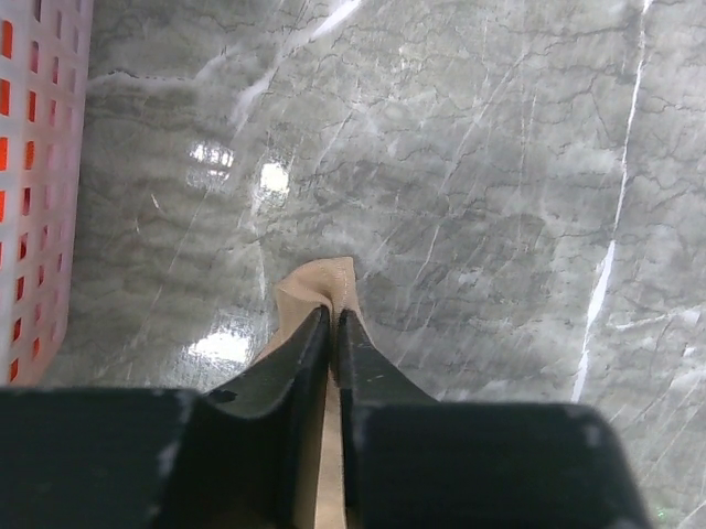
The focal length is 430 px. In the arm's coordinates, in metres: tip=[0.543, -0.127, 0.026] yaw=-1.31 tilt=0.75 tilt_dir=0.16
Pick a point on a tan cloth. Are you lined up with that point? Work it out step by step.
Tan cloth: pixel (324, 281)
Spot straight below the gripper: (333, 312)
Offset right in the image ≈ -0.003 m
Offset up in the image ≈ 0.012 m
Image right, in the arm's axes = (cos(yaw), sin(yaw)) = (cos(-1.31), sin(-1.31)) = (0.258, -0.966)
Image up, in the arm's axes = (-sin(yaw), cos(yaw)) = (0.966, 0.258)
Move = offset right × image right + offset up × image up = -0.003 × (0.258, -0.966) + 0.012 × (0.966, 0.258) = (0.011, 0.006) m
New position = tip + move = (0.543, -0.127) + (0.011, 0.006) = (0.554, -0.121) m
Length of the move = √(0.011² + 0.006²) = 0.013 m
Lined up (within 0.02 m)? 0.013 < 0.02, so yes
